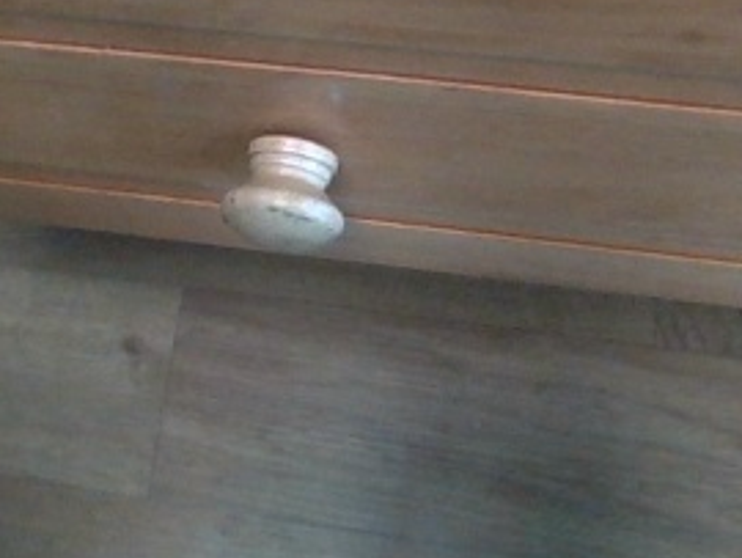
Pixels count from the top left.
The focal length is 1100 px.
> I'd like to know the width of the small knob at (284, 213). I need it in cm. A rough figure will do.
~2 cm
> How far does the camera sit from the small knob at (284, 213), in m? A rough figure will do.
~0.21 m
